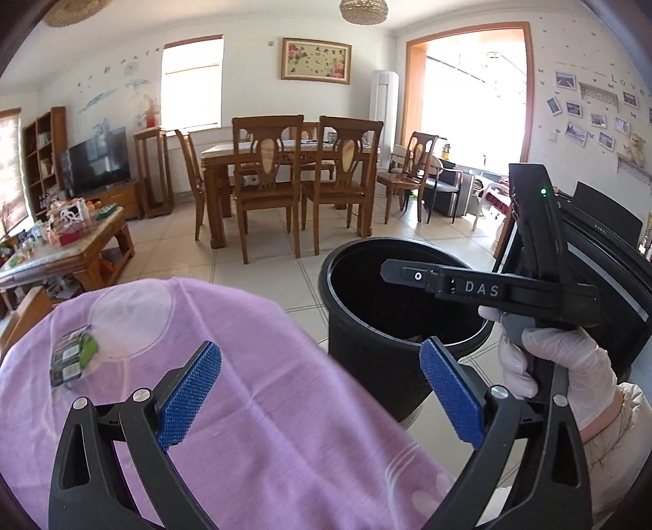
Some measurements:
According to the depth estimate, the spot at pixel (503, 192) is 7.8 ft from the camera.
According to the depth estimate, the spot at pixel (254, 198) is 5.3 ft from the camera.
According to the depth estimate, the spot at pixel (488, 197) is 7.8 ft from the camera.
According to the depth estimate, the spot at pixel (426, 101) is 9.3 ft from the camera.
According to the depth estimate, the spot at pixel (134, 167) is 7.7 ft from the camera.
